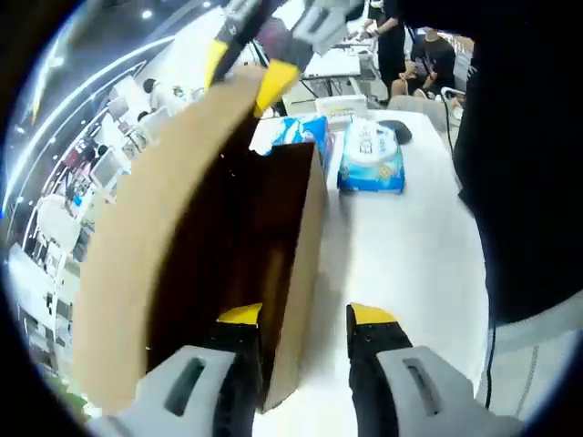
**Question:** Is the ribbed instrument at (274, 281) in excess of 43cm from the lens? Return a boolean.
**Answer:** not in the image

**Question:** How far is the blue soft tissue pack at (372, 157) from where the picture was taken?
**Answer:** 24.3cm

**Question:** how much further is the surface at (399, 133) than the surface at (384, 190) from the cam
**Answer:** 5.3cm

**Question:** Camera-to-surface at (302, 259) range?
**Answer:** 17.6cm

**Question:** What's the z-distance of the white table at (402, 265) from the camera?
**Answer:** 21.1cm

